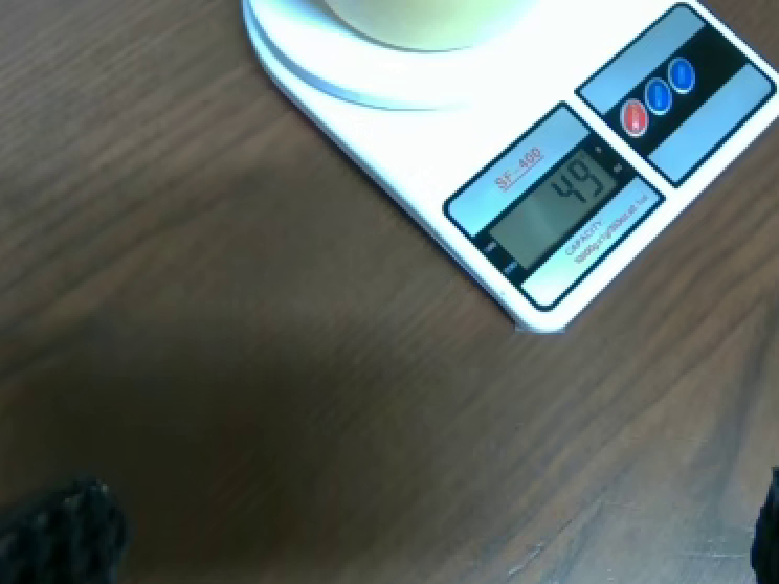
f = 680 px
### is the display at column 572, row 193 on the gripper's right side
Yes.

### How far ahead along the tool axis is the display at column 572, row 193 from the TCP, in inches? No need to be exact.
7 in.

